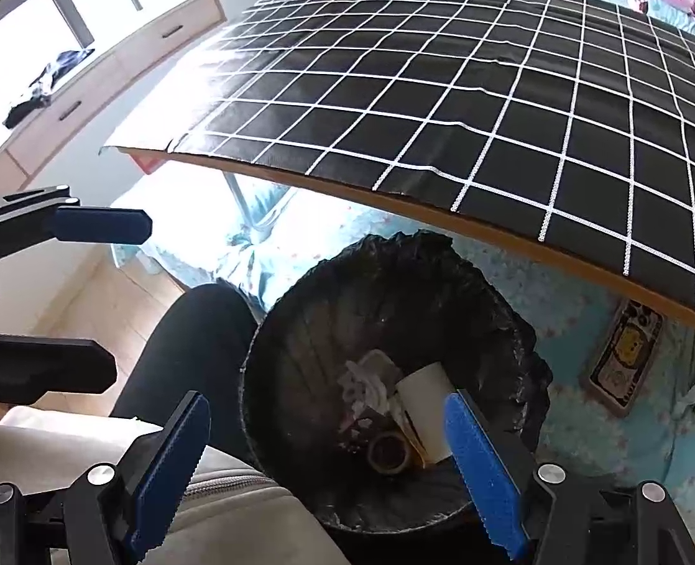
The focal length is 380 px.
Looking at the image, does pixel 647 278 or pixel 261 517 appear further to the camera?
pixel 261 517

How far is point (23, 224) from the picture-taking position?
0.126 metres

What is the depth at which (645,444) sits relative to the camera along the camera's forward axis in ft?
1.035

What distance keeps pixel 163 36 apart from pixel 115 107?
373mm

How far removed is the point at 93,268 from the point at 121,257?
2.385 ft

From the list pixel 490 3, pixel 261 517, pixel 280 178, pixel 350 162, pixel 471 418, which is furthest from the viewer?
pixel 490 3

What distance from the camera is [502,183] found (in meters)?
0.198

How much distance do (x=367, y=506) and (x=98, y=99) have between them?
1.568 metres

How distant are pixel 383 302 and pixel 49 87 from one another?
1.514 metres

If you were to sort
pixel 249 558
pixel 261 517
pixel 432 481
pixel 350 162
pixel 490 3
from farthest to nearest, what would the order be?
pixel 490 3, pixel 432 481, pixel 350 162, pixel 261 517, pixel 249 558

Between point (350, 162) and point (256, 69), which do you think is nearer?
point (350, 162)

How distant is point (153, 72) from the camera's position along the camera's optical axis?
4.149 ft

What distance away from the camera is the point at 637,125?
0.204 metres

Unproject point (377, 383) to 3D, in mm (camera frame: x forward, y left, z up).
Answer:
(402, -33, -108)

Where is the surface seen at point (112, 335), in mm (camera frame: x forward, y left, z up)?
(1190, 852, -184)

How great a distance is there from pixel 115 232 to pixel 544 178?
0.233 metres

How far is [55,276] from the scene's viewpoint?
1.283m

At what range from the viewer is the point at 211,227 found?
26.00 inches

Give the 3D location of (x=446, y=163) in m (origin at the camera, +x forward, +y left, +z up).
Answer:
(0.215, -0.059, 0.071)

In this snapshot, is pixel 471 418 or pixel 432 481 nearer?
pixel 471 418

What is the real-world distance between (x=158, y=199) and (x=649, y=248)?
854 millimetres

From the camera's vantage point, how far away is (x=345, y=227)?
1.803 ft

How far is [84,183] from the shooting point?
1224 millimetres
